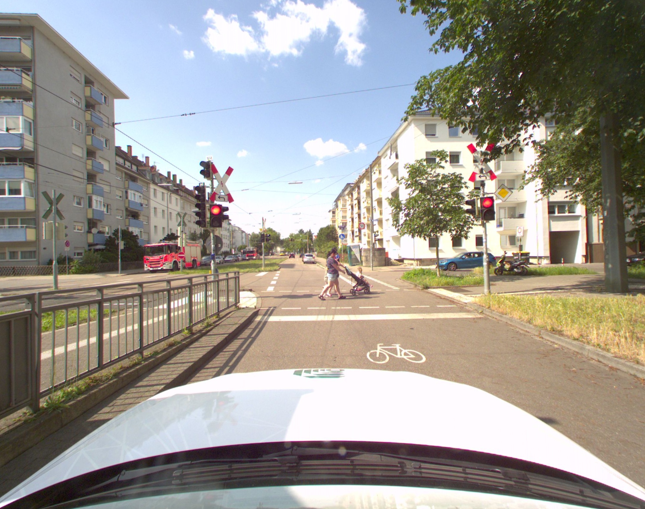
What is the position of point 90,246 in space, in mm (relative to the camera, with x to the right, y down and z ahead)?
(-27092, -984, 35885)

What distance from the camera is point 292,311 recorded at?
7.93m

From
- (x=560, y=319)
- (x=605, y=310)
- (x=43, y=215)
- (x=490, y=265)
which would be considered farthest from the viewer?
(x=490, y=265)

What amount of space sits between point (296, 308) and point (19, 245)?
33.0 metres

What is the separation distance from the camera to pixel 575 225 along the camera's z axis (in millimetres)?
29148

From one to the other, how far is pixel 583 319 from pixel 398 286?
7816 millimetres

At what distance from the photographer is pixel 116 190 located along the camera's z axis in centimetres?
4258

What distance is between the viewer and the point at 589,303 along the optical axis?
21.7ft

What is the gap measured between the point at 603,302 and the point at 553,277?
9.34 m

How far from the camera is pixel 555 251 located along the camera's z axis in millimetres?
32661

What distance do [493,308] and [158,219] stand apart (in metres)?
58.3

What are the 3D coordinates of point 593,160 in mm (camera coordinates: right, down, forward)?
(9321, -3209, 11035)

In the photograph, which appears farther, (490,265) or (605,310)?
(490,265)

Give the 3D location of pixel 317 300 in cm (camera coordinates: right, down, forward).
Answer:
(-18, 139, 961)

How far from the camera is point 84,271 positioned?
27983mm

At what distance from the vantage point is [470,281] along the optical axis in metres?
12.8

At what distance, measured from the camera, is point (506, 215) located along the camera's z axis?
32.2 m

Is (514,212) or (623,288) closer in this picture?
(623,288)

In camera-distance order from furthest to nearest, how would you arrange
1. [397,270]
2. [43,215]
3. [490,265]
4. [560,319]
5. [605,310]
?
[397,270] > [490,265] > [43,215] > [605,310] > [560,319]

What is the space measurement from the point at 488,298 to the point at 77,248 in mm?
39304

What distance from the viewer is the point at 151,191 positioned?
171ft

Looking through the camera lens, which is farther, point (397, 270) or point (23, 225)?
point (23, 225)

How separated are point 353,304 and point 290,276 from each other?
11953 mm
